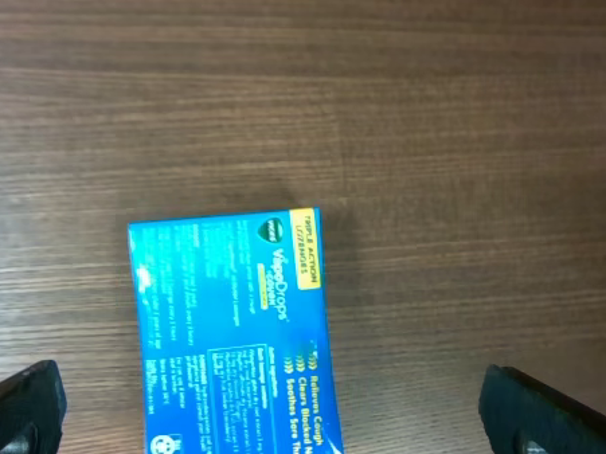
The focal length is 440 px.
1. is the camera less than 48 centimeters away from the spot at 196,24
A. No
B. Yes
B
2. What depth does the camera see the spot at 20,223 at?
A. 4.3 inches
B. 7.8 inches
B
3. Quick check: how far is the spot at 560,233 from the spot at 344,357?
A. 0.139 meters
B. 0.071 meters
A
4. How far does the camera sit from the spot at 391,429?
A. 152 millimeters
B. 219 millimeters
B
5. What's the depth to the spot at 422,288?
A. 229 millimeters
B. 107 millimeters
A
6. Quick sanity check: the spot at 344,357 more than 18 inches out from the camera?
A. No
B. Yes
A
